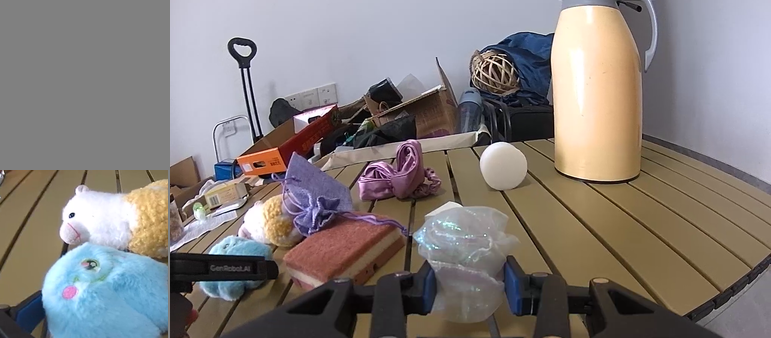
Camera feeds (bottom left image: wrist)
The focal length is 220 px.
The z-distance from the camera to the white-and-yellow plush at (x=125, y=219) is 18cm.
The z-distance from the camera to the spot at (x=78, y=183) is 37cm.
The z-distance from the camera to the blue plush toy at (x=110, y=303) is 12cm.
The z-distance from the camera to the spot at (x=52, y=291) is 13cm.
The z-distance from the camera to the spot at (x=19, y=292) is 18cm.
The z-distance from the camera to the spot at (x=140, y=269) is 13cm.
